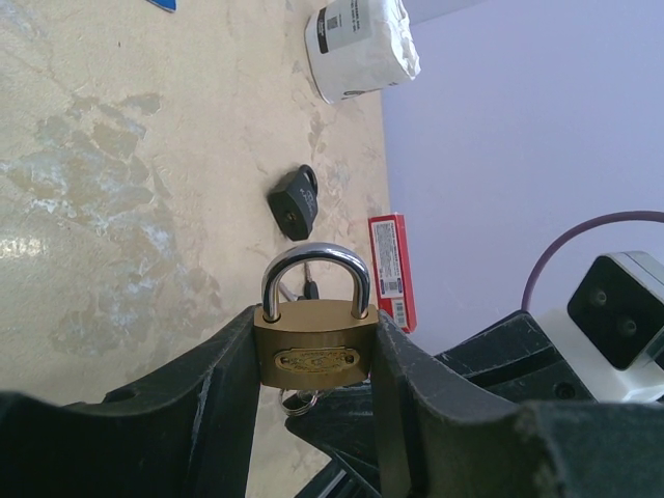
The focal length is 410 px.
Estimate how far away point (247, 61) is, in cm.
37.6
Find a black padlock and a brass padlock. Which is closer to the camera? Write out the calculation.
Black padlock: at (292, 199), depth ≈ 37.7 cm
Brass padlock: at (314, 342), depth ≈ 11.7 cm
Comparison: 11.7 < 37.7
Answer: brass padlock
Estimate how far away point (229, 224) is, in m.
0.332
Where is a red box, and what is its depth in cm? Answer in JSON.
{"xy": [390, 259], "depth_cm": 63.4}
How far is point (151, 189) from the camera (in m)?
0.264
